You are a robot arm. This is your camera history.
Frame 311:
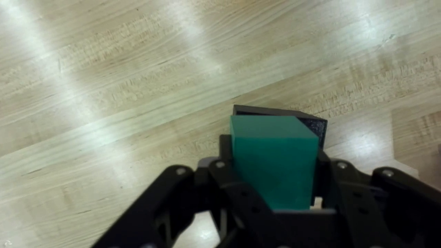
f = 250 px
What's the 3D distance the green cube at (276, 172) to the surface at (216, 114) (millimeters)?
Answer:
125 millimeters
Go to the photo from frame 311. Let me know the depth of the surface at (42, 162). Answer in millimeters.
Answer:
269 millimeters
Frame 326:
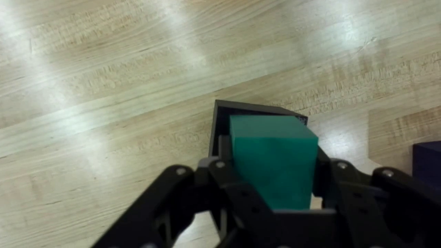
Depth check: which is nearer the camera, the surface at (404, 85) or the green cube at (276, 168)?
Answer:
the green cube at (276, 168)
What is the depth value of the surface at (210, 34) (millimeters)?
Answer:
236 millimeters
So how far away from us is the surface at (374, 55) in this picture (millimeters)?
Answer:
242 millimeters
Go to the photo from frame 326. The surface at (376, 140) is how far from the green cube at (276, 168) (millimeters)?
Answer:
172 millimeters
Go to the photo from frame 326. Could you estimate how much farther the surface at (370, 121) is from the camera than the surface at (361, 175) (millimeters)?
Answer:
131 millimeters
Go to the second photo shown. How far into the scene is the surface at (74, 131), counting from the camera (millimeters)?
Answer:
249 millimeters
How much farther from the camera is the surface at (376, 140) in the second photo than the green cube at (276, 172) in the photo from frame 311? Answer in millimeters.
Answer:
118 millimeters
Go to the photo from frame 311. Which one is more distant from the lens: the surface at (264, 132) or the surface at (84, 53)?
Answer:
the surface at (84, 53)
